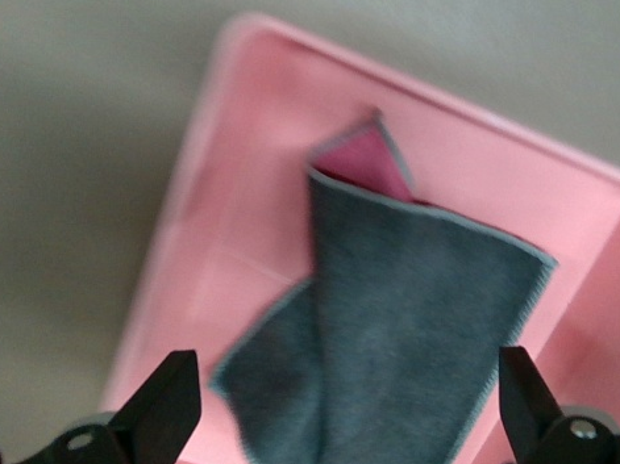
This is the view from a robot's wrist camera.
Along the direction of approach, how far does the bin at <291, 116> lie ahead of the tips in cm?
12.8 cm
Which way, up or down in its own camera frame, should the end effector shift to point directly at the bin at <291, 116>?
Up
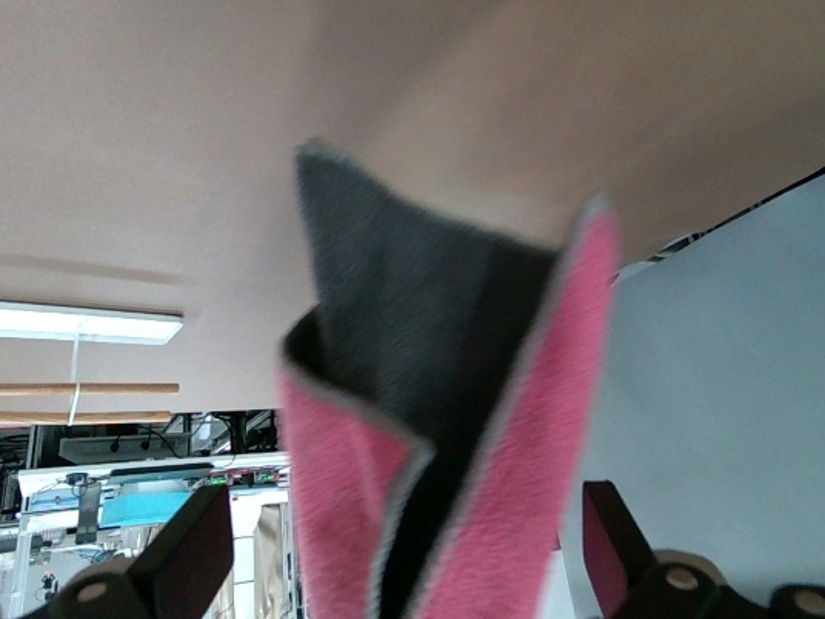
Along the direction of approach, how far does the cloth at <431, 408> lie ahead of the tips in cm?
4.0 cm
